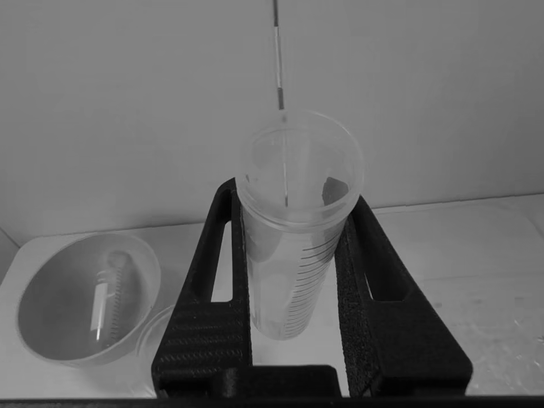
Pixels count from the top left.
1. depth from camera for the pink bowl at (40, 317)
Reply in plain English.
Roughly 38.2 centimetres.
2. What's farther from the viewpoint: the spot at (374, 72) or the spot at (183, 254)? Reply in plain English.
The spot at (183, 254) is the farther one.
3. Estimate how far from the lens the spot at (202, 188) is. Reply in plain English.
47.0 centimetres.
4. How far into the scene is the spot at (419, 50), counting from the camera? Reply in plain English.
It's roughly 35.0 centimetres from the lens.
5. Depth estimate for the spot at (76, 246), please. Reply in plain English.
41.8 centimetres, roughly.
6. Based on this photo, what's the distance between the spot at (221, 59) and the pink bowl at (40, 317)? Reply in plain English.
That's roughly 33.1 centimetres.
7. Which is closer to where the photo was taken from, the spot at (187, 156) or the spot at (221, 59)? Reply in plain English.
The spot at (221, 59), I think.
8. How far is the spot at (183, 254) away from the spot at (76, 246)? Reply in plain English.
It comes to 13.2 centimetres.
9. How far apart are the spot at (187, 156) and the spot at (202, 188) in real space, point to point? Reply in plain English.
That's roughly 5.6 centimetres.
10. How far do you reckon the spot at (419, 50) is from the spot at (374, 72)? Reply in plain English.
Approximately 4.4 centimetres.
